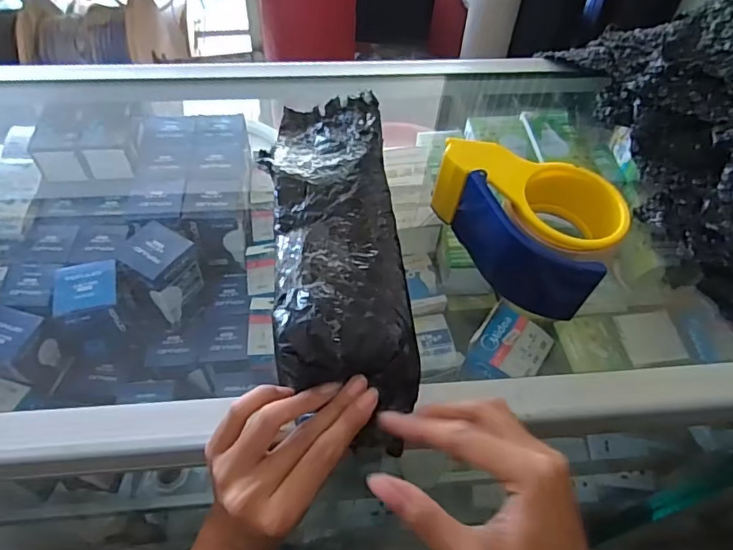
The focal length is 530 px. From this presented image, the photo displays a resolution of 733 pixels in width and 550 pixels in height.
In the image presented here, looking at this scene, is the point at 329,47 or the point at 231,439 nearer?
the point at 231,439

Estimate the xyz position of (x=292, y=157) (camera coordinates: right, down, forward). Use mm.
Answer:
(-53, -84, 380)

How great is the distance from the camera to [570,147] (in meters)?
0.580

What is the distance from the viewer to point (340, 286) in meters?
0.308

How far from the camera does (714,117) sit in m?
0.447

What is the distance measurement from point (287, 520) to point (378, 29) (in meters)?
1.626

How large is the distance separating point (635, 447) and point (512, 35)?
3.314 ft

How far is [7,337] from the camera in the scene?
0.439m

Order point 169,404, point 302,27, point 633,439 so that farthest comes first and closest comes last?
point 302,27 → point 633,439 → point 169,404

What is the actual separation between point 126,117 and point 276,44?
879mm

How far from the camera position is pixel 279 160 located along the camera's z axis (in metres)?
0.377

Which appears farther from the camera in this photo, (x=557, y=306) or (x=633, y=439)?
(x=633, y=439)

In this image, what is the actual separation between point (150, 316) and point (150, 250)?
0.077 m

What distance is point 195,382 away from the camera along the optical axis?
534mm

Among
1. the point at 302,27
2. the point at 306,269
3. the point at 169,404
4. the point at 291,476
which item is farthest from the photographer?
the point at 302,27

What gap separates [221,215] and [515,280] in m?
0.291

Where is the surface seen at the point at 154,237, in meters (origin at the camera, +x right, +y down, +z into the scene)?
(-0.193, -0.035, 0.483)

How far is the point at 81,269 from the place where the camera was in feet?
1.528

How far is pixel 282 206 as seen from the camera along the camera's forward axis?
1.142ft

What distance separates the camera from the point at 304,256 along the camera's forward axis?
1.058 ft

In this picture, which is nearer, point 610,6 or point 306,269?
point 306,269

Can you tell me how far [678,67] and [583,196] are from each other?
0.646 feet

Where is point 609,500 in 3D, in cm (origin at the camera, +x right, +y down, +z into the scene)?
(36.2, 33.6, 78.7)
